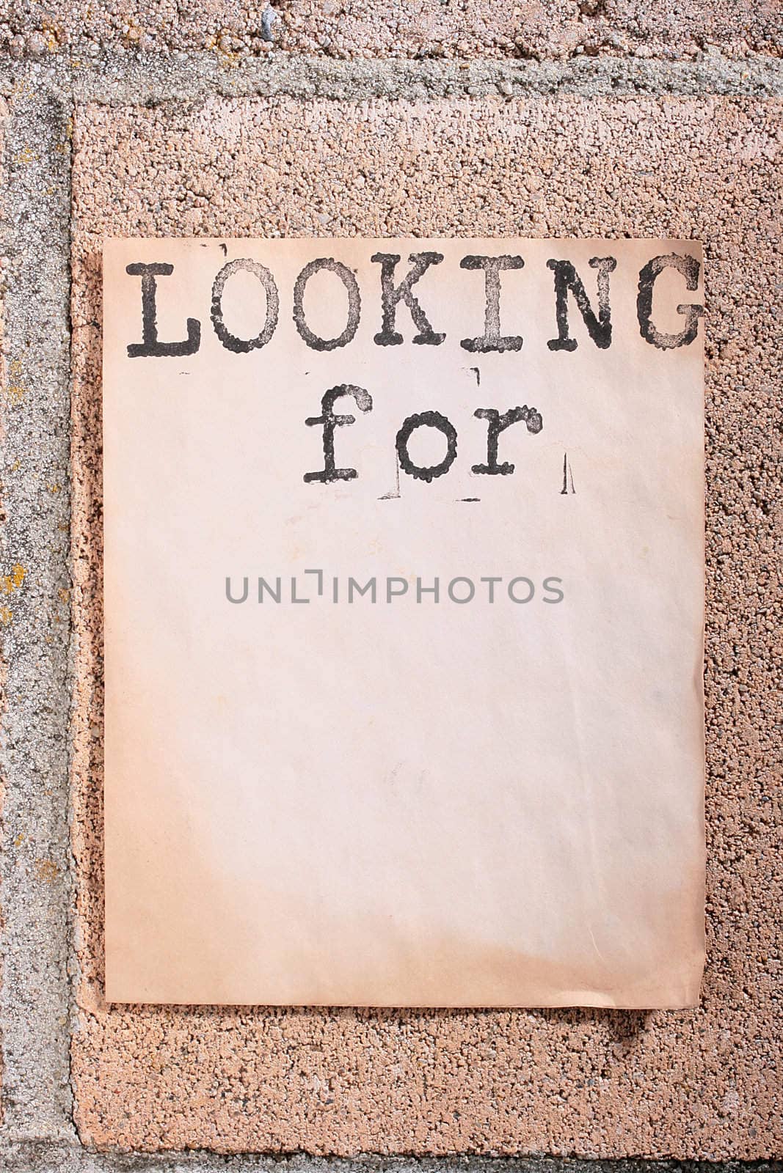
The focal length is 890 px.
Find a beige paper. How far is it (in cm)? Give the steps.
Pixel: (409, 691)
Edges: (403, 245), (409, 1002)
Size in the image = sqrt((409 - 403)**2 + (1002 - 245)**2) = 757 px
Physical size ~ 14.8 cm
Distance = focal length * physical size / size in the image = 890 * 14.8 / 757 = 17.4 cm
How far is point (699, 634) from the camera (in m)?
0.174
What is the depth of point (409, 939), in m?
0.172
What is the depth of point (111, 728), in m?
0.174
